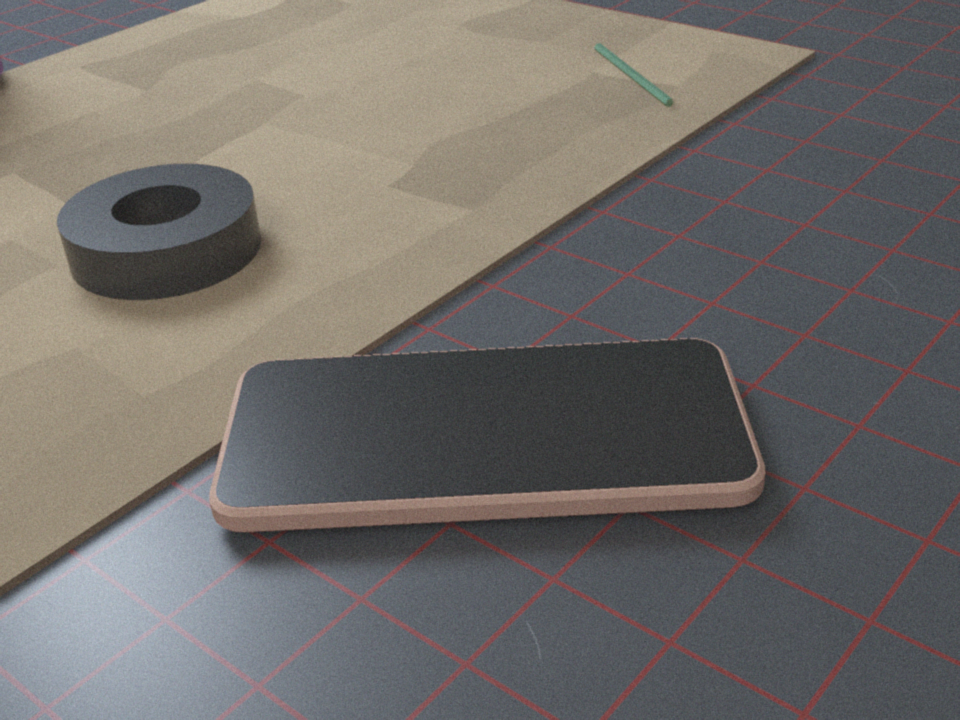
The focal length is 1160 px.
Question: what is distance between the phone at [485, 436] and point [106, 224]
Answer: About 0.175 m

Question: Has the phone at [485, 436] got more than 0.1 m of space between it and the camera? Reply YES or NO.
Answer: YES

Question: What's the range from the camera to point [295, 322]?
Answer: About 0.385 m

